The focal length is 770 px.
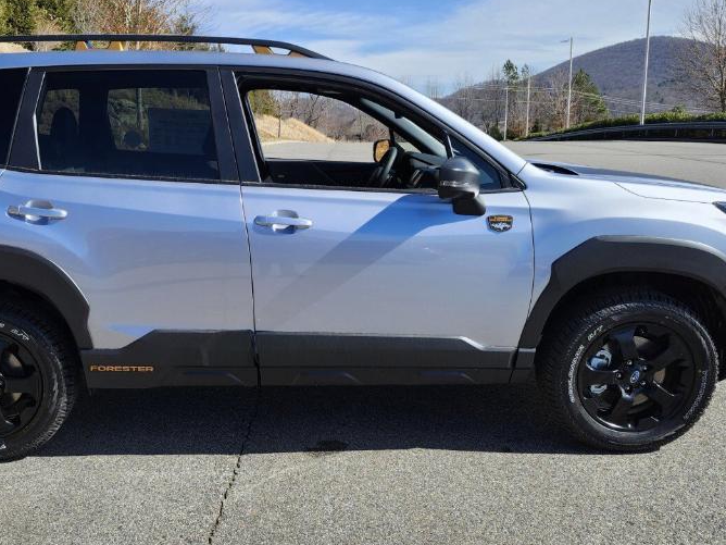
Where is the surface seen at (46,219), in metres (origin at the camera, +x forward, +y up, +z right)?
(3.24, 0.23, -1.38)

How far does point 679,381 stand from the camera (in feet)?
12.2

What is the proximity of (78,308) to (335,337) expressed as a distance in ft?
3.74

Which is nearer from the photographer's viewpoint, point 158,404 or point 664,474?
point 664,474

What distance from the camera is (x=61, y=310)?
3.29 m

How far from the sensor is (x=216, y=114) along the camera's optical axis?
137 inches

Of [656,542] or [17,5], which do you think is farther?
[17,5]

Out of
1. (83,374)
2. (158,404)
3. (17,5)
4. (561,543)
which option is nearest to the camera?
(561,543)

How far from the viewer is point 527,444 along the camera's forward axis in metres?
3.79

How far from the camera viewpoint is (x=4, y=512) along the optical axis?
9.82ft

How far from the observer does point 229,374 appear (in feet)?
11.3

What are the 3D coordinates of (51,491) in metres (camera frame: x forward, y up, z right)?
(3.18, -0.93, -1.33)

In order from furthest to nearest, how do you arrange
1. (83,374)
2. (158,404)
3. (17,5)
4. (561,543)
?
(17,5)
(158,404)
(83,374)
(561,543)

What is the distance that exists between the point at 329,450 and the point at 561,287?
4.26 ft

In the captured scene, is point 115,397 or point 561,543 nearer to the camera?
point 561,543

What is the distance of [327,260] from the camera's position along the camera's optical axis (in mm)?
3342

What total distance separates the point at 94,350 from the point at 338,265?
1.16 meters

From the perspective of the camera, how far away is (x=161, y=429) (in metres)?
3.85

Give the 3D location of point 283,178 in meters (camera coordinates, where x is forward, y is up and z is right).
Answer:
(4.00, 0.49, -0.42)

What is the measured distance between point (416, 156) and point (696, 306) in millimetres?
1559

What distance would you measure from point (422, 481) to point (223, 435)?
1041 millimetres

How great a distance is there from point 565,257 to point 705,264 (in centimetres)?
64

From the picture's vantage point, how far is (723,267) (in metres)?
3.61
